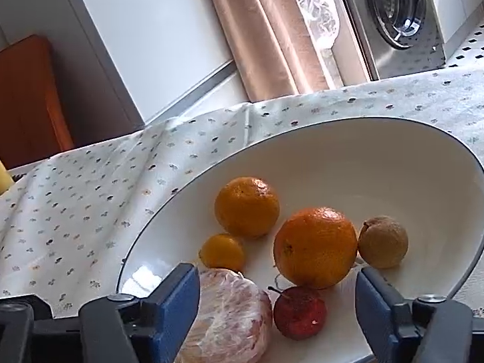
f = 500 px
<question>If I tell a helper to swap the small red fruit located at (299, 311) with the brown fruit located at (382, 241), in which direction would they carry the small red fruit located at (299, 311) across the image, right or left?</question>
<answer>Right</answer>
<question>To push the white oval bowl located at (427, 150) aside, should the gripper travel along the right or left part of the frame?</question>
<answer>Right</answer>
